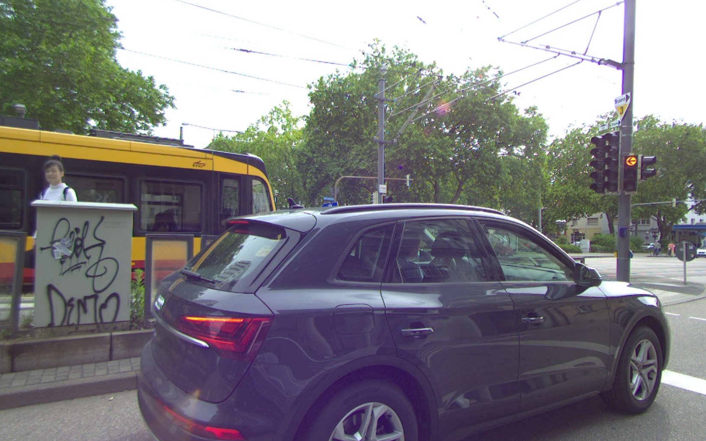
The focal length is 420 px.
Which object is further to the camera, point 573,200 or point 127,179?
point 573,200

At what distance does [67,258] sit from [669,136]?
2853 inches

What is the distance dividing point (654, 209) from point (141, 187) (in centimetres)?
8002

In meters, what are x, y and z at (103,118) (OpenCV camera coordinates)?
(-18.05, -7.11, 30.26)

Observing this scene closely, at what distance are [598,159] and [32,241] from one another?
430 inches

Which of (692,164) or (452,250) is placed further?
(692,164)

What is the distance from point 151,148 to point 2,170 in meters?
2.79

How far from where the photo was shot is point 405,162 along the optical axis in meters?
40.3

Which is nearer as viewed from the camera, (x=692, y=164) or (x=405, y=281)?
(x=405, y=281)

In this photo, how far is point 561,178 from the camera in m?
75.9

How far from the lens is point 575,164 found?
243 feet

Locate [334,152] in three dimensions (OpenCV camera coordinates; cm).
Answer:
(-211, -739, 4818)

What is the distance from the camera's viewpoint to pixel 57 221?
3.94 m

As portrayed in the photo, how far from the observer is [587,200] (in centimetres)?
7210

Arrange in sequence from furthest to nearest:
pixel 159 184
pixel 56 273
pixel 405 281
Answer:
1. pixel 159 184
2. pixel 56 273
3. pixel 405 281

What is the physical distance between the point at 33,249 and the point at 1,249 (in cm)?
587

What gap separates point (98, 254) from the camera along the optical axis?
4118mm

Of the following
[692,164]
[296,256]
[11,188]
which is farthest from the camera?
[692,164]

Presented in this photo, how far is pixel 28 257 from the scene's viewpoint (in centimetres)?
386

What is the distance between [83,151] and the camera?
29.4 feet

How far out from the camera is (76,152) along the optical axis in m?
8.87

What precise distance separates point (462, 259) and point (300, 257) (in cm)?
124

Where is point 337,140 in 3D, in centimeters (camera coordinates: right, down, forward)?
(-174, -843, 4680)
